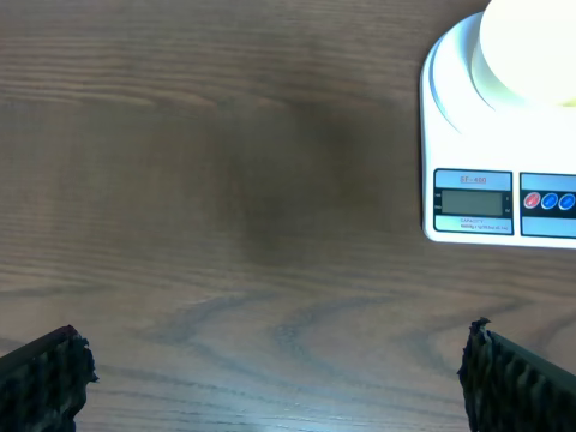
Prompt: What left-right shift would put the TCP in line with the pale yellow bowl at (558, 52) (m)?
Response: 0.240 m to the right

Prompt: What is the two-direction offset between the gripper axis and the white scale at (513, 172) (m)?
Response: 0.202 m to the right and 0.040 m down

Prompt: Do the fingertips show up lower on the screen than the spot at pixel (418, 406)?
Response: no

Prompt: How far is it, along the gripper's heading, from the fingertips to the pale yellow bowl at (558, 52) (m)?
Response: ~0.288 m

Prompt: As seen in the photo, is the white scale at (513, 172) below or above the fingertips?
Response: above

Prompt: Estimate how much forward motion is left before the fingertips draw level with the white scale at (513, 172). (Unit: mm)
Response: ~246 mm

